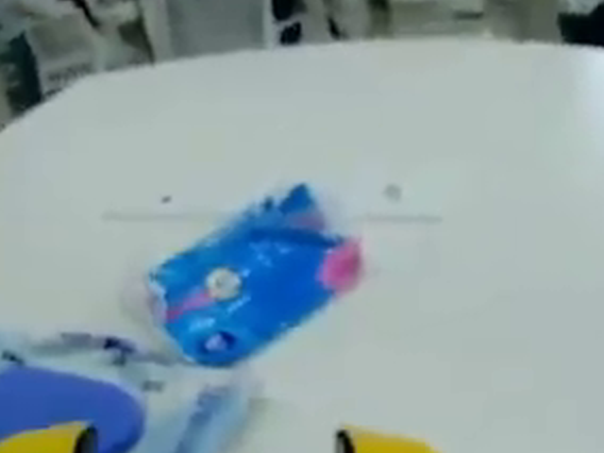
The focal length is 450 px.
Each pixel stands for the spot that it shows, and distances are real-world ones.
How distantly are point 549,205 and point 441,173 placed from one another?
101 millimetres

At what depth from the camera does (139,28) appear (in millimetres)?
2950

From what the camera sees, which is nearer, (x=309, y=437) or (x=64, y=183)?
(x=309, y=437)

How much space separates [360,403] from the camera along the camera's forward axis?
8.26 inches

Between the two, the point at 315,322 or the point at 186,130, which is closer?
the point at 315,322

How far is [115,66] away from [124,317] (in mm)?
2958

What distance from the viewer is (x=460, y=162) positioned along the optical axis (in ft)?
1.292

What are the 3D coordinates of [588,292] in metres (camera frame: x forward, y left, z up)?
(0.247, -0.188, -0.040)

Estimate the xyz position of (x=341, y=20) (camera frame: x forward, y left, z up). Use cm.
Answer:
(239.9, -26.7, 117.2)

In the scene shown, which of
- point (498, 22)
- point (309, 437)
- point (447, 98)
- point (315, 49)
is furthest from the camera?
point (498, 22)

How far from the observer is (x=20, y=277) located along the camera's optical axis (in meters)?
0.320

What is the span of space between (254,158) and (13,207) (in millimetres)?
277

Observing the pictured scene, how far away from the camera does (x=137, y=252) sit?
33.4cm

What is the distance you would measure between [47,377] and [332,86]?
0.515m

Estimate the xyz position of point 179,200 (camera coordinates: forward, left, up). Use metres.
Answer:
(0.391, 0.108, 0.023)

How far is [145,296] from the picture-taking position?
290 mm

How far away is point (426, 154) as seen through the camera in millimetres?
414

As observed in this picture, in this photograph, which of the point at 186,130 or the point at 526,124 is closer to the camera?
the point at 526,124

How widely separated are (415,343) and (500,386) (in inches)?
2.13

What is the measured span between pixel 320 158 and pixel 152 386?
0.909 ft

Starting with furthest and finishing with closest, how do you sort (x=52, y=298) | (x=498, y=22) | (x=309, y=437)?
(x=498, y=22) → (x=52, y=298) → (x=309, y=437)

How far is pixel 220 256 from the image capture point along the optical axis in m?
0.281

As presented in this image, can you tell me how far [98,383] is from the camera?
8.43 inches
